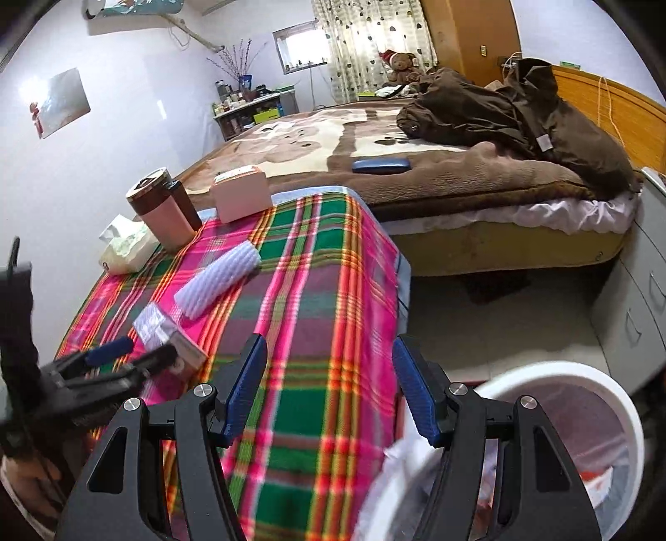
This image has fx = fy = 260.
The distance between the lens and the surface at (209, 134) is 1902 millimeters.
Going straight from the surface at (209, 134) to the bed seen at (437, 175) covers 2220 millimeters.
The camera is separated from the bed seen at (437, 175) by 454 millimeters.
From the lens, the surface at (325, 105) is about 2139 millimeters away.
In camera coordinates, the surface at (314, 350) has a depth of 197 millimeters.
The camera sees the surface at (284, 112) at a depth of 1953 millimeters.
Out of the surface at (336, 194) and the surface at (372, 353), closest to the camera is the surface at (372, 353).
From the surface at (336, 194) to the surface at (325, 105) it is 2375 millimeters.
